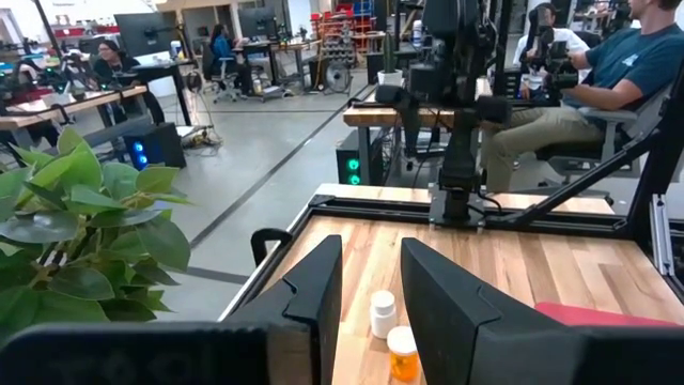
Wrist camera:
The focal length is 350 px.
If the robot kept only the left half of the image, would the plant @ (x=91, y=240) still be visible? Yes.
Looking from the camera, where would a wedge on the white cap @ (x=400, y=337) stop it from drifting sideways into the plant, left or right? Left.
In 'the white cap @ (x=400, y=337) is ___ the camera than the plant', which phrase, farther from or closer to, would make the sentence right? Farther from.
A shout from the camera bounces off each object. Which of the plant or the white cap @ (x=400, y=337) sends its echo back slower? The white cap.
